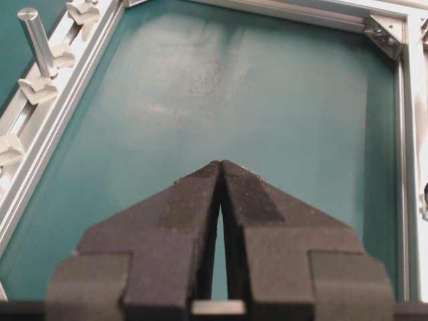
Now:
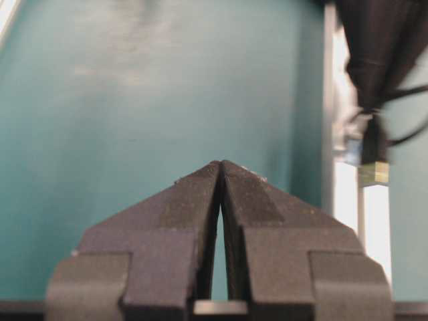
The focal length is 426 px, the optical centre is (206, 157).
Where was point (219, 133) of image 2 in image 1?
[293, 179]
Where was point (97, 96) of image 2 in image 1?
[176, 135]
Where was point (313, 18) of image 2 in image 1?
[384, 74]
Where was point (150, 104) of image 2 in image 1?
[226, 146]
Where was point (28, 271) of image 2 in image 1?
hidden
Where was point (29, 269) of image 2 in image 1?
hidden
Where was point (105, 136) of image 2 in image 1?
[183, 173]
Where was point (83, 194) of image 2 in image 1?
hidden
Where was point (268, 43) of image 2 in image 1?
[340, 95]
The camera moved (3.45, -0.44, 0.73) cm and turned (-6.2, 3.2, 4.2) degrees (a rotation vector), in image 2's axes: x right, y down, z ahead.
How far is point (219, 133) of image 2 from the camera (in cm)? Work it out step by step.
Same point in image 1: (293, 179)
Lens distortion: small
Without the rotation = (293, 179) rotated by (6.2, -3.2, -4.2) degrees = (268, 127)
Shift in x = 268 - 219 = 49 px
Pixels from centre = 268 - 206 = 62 px
Depth = (focal length × move right - pixels from centre × move ahead) / shift = (426 × 3.45 - 62 × 0.73) / 49 = (1469.7 - 45.26) / 49 = 1424.44 / 49 = 29.1 cm
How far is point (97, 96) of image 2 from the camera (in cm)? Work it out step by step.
Same point in image 1: (176, 135)
Lens distortion: small
Without the rotation = (176, 135) rotated by (6.2, -3.2, -4.2) degrees = (148, 91)
Shift in x = 148 - 97 = 51 px
Pixels from centre = 148 - 206 = -58 px
Depth = (focal length × move right - pixels from centre × move ahead) / shift = (426 × 3.45 - (-58) × 0.73) / 51 = (1469.7 - (-42.34)) / 51 = 1512.04 / 51 = 29.6 cm
